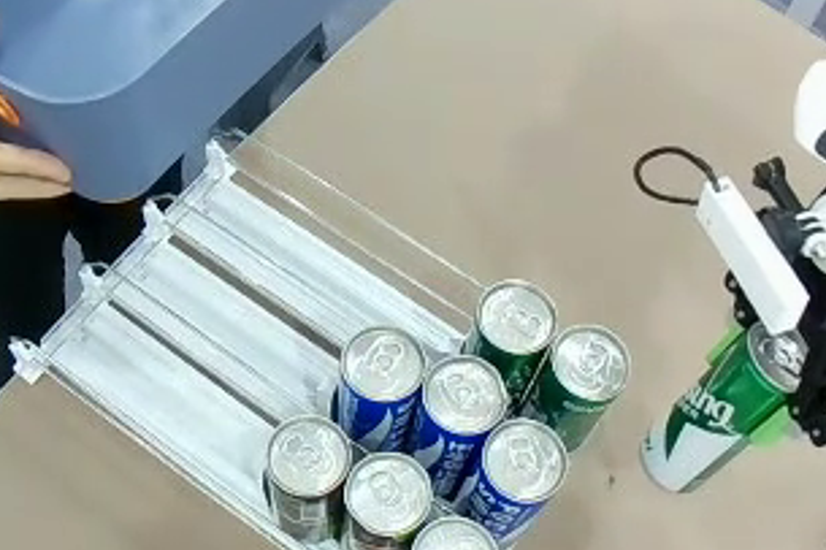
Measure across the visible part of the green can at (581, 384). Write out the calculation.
Physical size ≈ 4.7 cm
Edge pixels: (548, 359), (608, 405)
Size in the image = sqrt((608 - 548)^2 + (405 - 359)^2) = 76 px
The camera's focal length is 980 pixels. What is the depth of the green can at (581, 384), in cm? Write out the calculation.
Depth = focal length * physical size / size in the image = 980 * 4.7 / 76 = 60.6 cm
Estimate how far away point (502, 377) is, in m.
0.623
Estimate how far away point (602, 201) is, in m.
0.808
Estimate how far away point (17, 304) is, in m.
1.018
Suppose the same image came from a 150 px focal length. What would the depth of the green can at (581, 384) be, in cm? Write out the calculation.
Depth = focal length * physical size / size in the image = 150 * 4.7 / 76 = 9.3 cm
